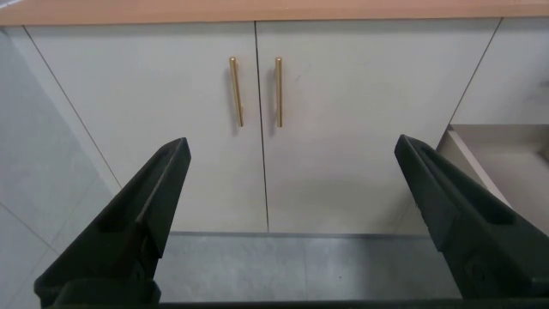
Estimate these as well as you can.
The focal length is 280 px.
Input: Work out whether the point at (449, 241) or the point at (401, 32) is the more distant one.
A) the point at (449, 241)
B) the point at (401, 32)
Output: B
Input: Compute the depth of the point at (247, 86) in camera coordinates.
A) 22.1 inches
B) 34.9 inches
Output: A
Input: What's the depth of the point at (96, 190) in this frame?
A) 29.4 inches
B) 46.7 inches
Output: A
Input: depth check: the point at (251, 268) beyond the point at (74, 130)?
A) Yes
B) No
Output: A
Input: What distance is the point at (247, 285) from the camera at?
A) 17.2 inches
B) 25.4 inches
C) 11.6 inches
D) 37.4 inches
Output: D
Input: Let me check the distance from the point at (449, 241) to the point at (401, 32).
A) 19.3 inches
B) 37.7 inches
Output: A
